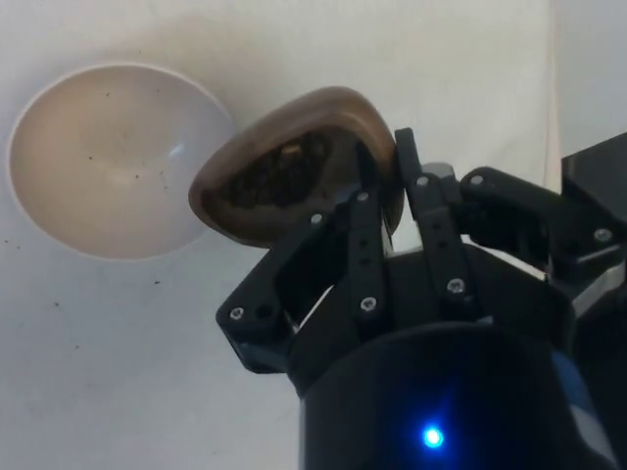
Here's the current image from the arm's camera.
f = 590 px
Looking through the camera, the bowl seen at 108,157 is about 36.1 cm away.
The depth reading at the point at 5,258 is 38.7 cm.
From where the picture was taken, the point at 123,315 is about 43.4 cm away.
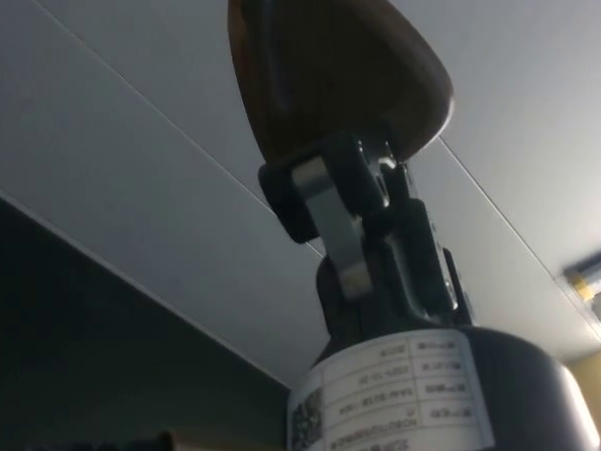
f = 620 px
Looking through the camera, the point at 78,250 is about 82.9 cm away.
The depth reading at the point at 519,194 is 77.0 cm.
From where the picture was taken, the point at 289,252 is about 86.6 cm away.
